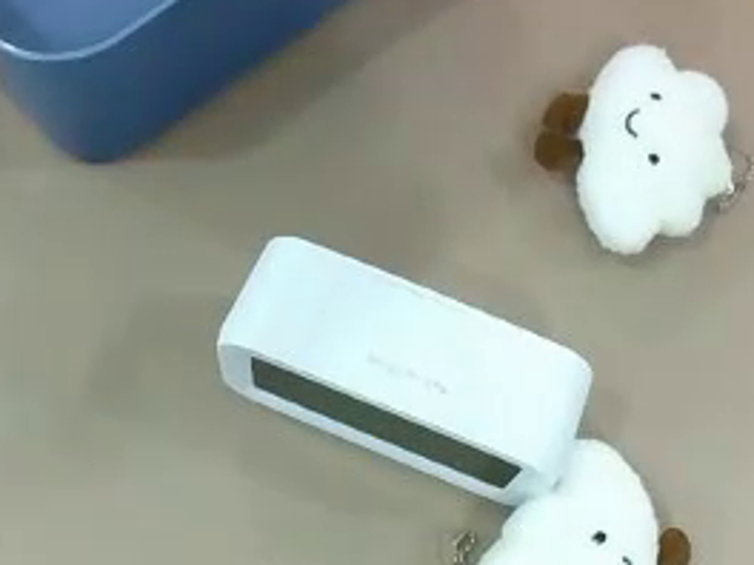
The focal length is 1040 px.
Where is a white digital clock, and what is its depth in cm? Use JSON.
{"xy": [338, 343], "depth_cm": 37.0}
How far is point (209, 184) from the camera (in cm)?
45.6
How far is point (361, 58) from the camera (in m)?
0.479
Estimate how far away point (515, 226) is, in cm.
46.2
